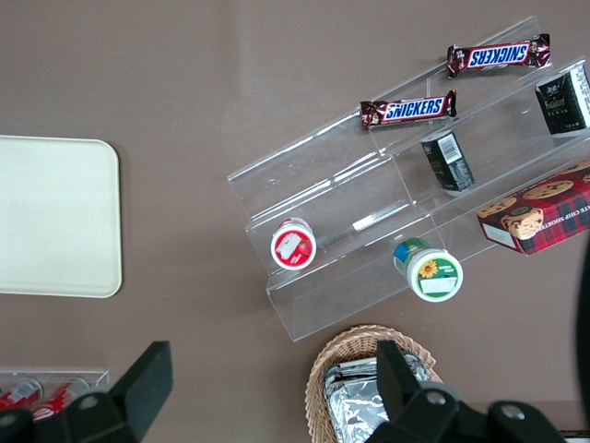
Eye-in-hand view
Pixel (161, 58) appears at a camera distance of 21.5 inches.
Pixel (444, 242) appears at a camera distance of 18.3 inches.
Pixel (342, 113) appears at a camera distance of 21.7 inches.
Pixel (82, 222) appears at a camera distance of 23.3 inches.
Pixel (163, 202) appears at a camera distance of 22.9 inches.
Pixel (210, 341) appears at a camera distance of 24.4 inches.
